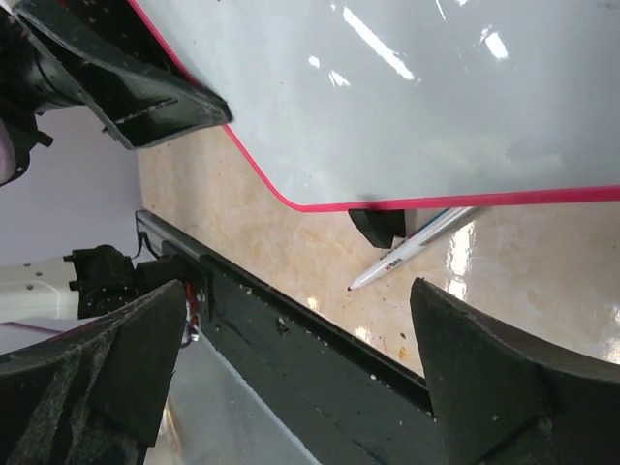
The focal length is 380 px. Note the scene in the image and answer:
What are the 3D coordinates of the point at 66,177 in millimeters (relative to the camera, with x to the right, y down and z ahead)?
(-462, -110, 713)

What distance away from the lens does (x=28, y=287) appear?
424 millimetres

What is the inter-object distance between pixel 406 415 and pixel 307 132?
0.185m

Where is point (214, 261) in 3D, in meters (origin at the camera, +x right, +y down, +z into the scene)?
(-0.120, 0.032, 0.477)

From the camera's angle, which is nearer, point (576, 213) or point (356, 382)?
point (576, 213)

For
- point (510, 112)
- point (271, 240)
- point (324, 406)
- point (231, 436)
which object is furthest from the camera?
point (231, 436)

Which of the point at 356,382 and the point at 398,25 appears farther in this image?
the point at 356,382

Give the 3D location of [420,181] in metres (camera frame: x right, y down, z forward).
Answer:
(0.049, -0.024, 0.169)

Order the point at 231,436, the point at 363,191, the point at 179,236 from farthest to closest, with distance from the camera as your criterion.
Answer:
the point at 179,236, the point at 231,436, the point at 363,191

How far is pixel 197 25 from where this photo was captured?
20.1cm

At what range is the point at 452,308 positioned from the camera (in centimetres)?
10.9

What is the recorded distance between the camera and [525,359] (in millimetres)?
72

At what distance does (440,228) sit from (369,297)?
0.078 meters

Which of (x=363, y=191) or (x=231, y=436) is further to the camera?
(x=231, y=436)

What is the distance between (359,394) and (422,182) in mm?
178

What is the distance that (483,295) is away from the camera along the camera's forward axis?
189 millimetres

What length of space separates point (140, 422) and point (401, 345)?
0.171 meters

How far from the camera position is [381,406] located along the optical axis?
25.9 cm

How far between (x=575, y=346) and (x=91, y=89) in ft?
0.983

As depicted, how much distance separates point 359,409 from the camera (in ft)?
0.915

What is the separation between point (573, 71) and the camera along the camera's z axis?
10.5cm

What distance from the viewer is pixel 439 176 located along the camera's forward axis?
160mm

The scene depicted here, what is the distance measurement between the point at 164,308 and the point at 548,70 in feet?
0.446
